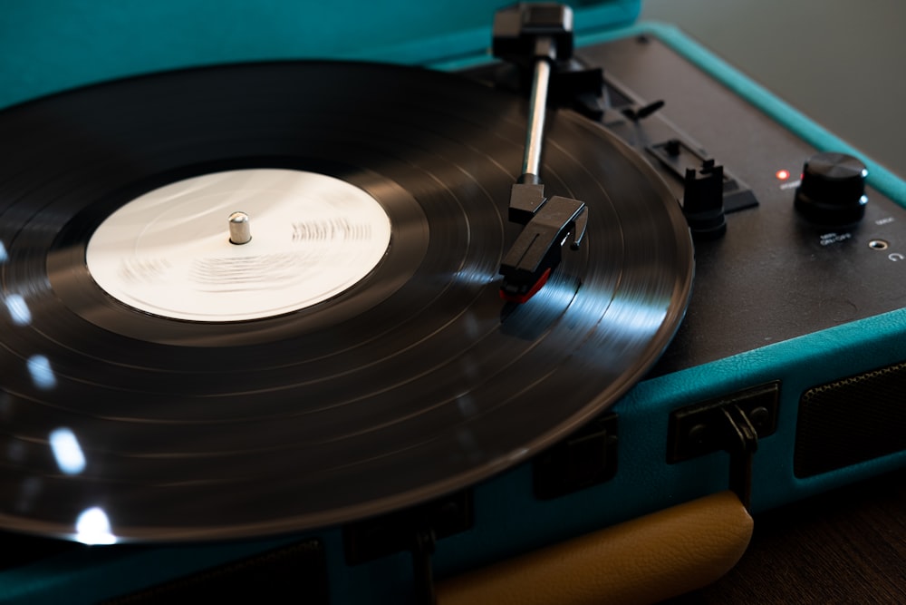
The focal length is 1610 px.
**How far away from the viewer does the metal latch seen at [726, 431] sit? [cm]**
48.9 cm.

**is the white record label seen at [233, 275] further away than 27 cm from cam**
Yep.

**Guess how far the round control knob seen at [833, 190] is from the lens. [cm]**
54.0 cm.

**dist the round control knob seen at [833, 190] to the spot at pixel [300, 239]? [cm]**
17.9 cm.

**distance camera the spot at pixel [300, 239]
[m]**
0.543 m.

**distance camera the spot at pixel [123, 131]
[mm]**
583 mm.

